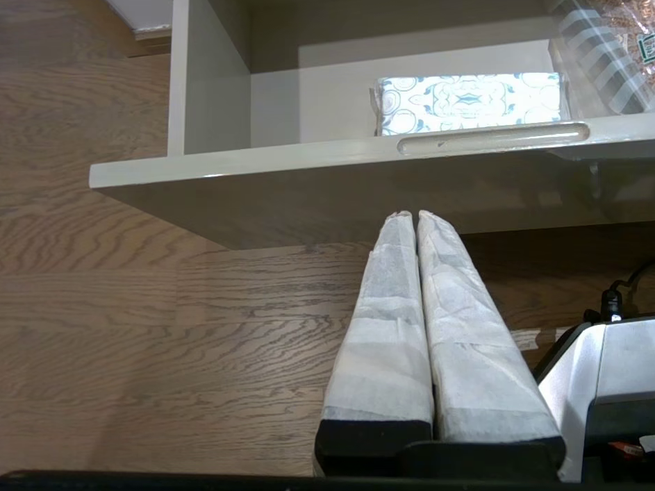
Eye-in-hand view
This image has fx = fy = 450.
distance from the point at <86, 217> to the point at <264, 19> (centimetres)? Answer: 68.9 centimetres
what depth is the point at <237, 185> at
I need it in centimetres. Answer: 34.1 centimetres
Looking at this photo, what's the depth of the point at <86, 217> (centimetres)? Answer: 106.4 centimetres
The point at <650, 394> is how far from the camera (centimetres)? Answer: 53.5 centimetres
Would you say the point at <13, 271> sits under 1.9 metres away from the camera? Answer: yes
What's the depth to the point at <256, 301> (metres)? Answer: 0.930 metres
